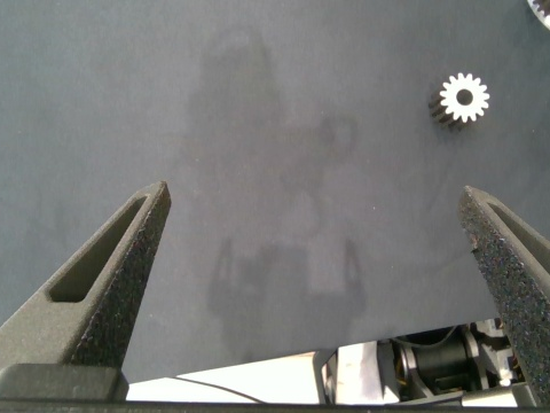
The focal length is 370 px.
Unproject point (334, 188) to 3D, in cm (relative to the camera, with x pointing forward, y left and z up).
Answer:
(33.4, -5.3, 1.6)

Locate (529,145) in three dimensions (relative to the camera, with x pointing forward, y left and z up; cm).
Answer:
(33.8, -23.8, 5.7)

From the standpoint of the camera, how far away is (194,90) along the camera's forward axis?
1.113 feet

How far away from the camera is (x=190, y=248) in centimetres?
32.9

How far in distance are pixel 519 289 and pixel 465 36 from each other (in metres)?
0.336

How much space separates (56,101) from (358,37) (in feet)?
0.924

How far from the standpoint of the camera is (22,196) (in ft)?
1.081

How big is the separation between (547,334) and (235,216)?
27.0 cm

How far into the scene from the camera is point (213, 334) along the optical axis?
32.4 cm

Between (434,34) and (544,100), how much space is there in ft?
0.395

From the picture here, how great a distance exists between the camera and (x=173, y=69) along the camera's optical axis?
340mm

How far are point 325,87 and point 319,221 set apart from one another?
0.124 m

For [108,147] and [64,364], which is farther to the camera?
[108,147]

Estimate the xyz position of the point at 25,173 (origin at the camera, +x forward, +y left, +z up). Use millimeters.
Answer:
(331, 220, 29)

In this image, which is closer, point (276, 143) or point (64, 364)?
point (64, 364)

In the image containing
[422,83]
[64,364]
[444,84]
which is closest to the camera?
[64,364]

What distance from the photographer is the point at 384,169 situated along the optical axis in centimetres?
33.6

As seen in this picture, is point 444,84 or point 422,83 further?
point 422,83

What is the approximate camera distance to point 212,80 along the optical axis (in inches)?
13.39

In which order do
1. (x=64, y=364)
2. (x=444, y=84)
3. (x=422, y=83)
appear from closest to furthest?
(x=64, y=364) → (x=444, y=84) → (x=422, y=83)

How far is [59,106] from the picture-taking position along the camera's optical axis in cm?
33.6

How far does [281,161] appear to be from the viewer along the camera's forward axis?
0.335 m

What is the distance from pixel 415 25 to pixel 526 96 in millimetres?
124
